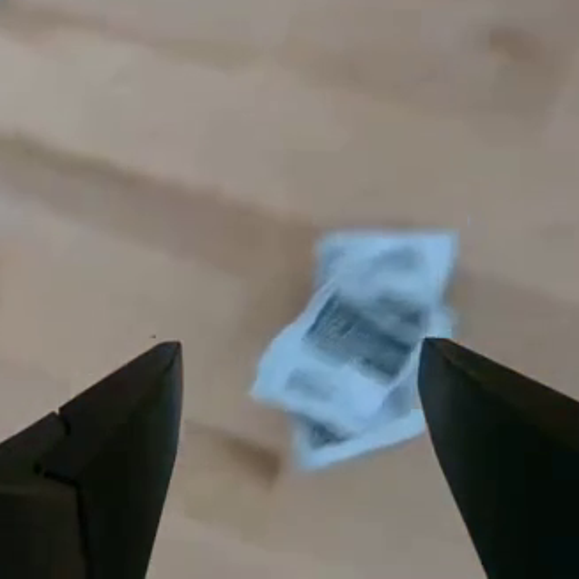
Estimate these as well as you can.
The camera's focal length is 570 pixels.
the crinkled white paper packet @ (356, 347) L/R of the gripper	right
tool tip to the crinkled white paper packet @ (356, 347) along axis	7.8cm
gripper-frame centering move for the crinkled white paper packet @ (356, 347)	right 2.8cm, down 4.1cm
